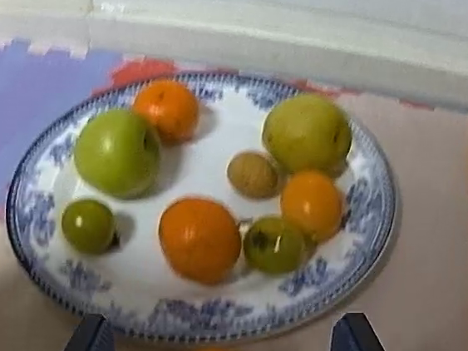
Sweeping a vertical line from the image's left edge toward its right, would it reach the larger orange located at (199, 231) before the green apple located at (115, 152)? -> no
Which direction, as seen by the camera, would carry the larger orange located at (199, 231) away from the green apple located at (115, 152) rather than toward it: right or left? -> right
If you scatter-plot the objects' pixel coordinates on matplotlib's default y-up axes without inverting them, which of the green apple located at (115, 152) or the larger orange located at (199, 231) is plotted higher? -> the larger orange
